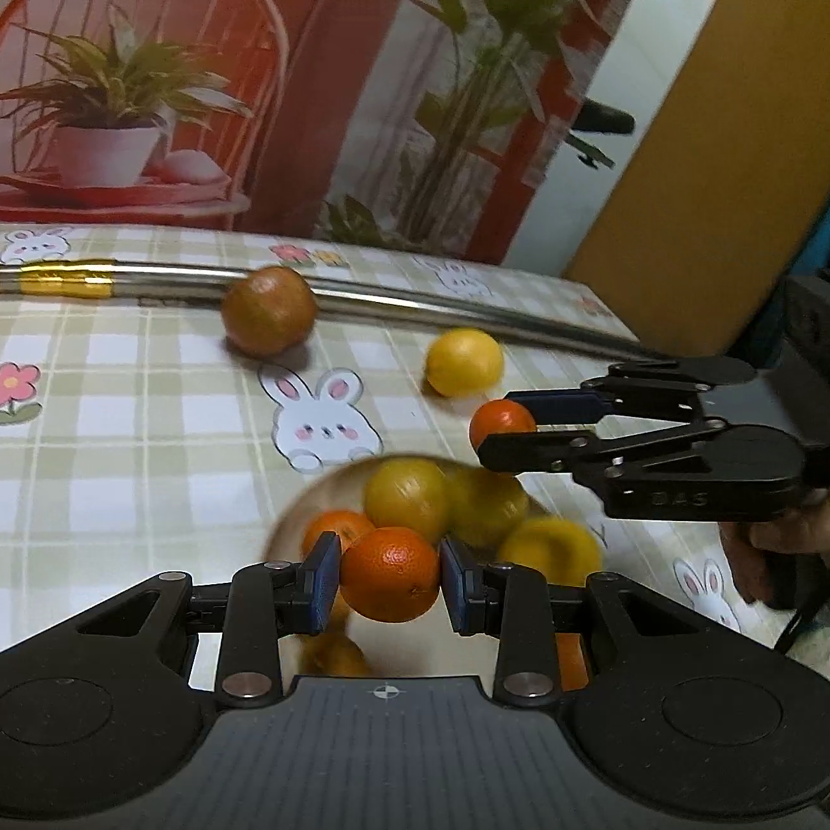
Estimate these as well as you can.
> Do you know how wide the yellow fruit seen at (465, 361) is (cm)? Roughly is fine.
I'd estimate 6 centimeters.
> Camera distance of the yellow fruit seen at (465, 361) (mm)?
About 342 millimeters.
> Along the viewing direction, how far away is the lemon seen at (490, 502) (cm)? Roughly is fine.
It's 25 centimeters away.
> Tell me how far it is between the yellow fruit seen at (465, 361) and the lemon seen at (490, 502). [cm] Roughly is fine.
Somewhere around 13 centimeters.
